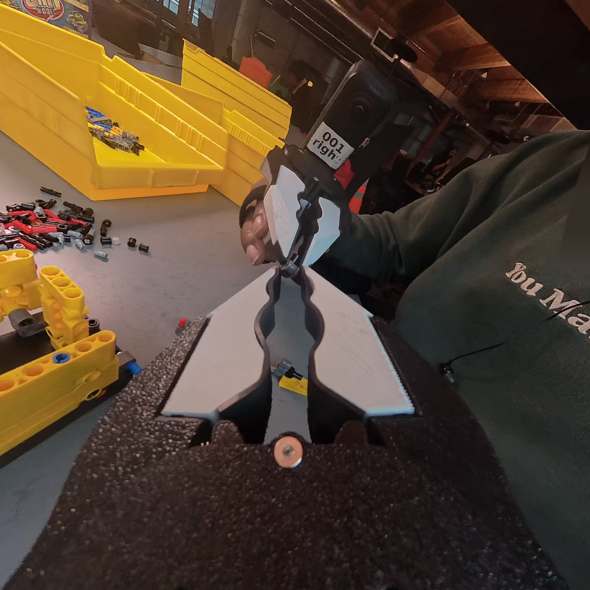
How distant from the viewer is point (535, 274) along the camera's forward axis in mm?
214

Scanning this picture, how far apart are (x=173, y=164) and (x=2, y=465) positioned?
0.33 m

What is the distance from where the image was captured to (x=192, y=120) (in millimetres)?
400

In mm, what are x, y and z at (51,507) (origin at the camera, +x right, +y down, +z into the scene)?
(-115, 100, 116)

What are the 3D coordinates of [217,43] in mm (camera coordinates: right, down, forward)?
(-1205, -3908, 3846)

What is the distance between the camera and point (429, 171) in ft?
14.34

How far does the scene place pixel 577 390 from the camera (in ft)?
0.54

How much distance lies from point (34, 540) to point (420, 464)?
0.548 ft

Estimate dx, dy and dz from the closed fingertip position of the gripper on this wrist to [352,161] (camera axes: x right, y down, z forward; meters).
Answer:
(0.292, -0.667, 1.108)

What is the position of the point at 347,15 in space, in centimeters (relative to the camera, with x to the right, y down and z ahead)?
(91.0, -485.8, 429.8)

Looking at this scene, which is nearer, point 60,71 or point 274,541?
point 274,541

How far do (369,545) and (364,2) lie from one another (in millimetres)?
6948

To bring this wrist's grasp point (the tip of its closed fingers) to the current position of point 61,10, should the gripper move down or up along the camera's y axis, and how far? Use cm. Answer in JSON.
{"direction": "up", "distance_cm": 48.0}

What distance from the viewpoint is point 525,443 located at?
173mm

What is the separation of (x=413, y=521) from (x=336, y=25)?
21.022 ft

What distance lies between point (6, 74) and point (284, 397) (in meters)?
0.41

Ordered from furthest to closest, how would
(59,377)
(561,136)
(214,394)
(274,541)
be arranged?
(561,136)
(59,377)
(214,394)
(274,541)

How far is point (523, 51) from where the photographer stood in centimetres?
301.5

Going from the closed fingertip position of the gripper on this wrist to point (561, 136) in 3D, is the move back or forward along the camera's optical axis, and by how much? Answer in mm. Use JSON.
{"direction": "forward", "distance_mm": 126}

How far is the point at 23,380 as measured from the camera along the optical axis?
0.292 ft

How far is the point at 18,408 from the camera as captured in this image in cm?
9.3

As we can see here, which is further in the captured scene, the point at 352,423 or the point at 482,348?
the point at 482,348

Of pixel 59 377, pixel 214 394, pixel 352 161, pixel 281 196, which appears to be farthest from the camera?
pixel 352 161

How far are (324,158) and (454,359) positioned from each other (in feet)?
0.77

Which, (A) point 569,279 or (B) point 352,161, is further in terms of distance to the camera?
(B) point 352,161

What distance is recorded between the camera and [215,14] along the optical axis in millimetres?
3784

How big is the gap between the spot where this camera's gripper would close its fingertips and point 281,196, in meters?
0.06
